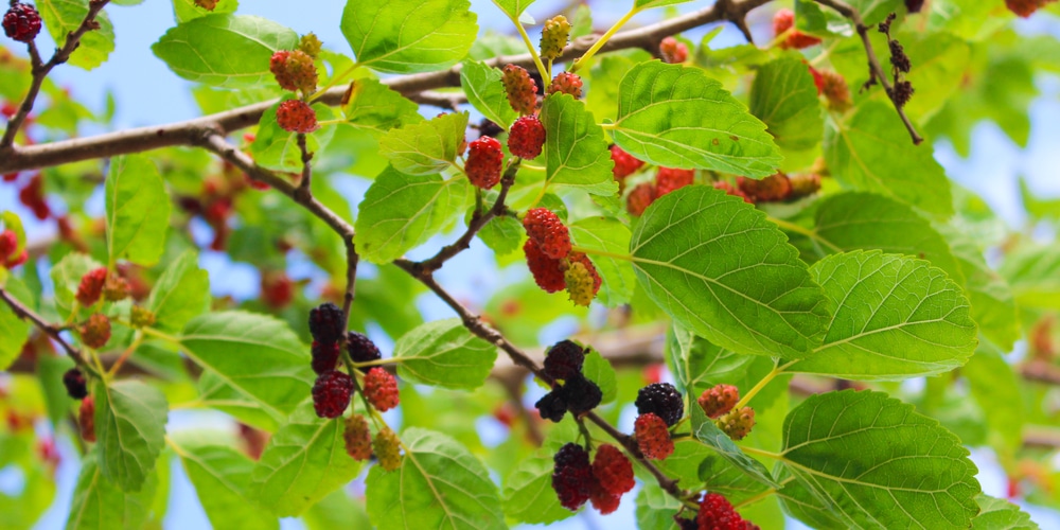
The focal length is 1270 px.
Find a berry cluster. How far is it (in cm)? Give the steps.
Pixel: (592, 477)
Opposite edges: (552, 474), (634, 481)
Span in the image = sqrt((634 - 552)**2 + (481 - 474)**2) = 82 px
Physical span ~ 2.6 cm
Depth = focal length * physical span / span in the image = 1270 * 2.6 / 82 = 40.3 cm
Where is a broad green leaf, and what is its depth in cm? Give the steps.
Pixel: (727, 275)
Opposite edges: (645, 213), (818, 342)
Span in the image = sqrt((818 - 645)**2 + (342 - 213)**2) = 216 px
Physical span ~ 6.3 cm
Depth = focal length * physical span / span in the image = 1270 * 6.3 / 216 = 37.0 cm
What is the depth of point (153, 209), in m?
0.51
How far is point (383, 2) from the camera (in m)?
0.41
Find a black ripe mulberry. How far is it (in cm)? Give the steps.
Pixel: (572, 476)
Opposite edges: (570, 443), (573, 510)
Span in the image = sqrt((573 - 570)**2 + (510 - 443)**2) = 67 px
Physical span ~ 2.1 cm
Depth = focal length * physical span / span in the image = 1270 * 2.1 / 67 = 39.8 cm
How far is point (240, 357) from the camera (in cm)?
49.2
